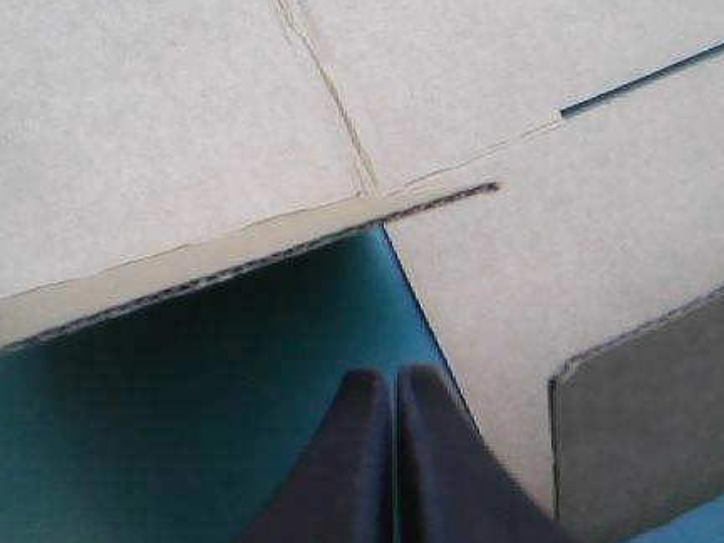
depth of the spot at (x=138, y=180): 23.1 centimetres
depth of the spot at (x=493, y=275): 22.5 centimetres
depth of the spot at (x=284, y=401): 21.8 centimetres
